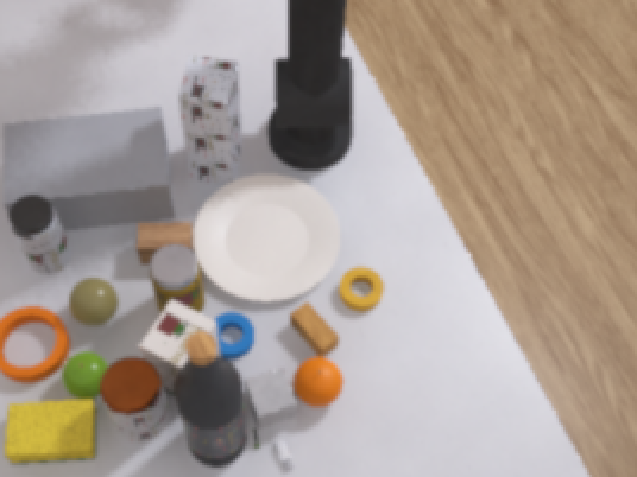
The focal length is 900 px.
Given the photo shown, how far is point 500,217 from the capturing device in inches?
95.34

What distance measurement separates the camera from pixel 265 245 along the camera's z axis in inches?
50.61

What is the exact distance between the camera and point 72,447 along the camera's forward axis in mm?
1093

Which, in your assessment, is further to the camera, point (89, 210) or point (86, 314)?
point (89, 210)

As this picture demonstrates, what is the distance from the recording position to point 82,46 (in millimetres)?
1465

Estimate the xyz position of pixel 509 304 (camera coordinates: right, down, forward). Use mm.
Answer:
(480, 168, 2290)

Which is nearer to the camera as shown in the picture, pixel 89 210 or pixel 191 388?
pixel 191 388

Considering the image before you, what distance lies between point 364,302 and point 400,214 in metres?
0.166

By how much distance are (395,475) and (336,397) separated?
4.83 inches

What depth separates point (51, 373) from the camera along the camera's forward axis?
116.9cm

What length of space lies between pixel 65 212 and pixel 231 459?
42.1 centimetres

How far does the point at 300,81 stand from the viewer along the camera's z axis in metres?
1.234

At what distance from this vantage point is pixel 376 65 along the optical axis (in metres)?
2.670

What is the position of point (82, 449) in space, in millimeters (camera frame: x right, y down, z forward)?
(-294, 263, 1092)

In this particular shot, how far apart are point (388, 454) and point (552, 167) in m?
1.546

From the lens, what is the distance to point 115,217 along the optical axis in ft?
4.189

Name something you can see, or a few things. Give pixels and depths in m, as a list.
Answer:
- bottle (210, 404): 0.950 m
- block (314, 331): 1.191 m
- can (134, 397): 1.050 m
